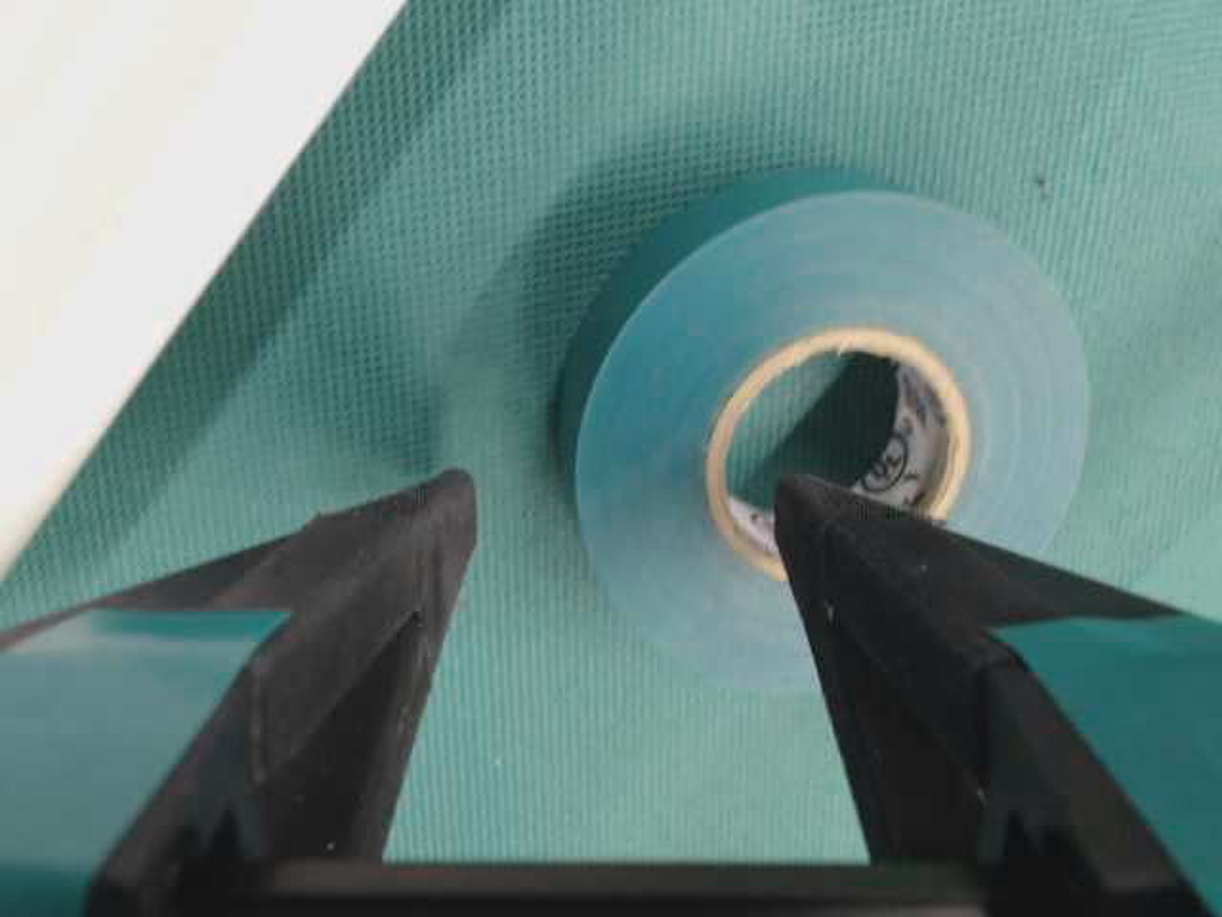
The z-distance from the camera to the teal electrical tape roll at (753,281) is fifteen centimetres.
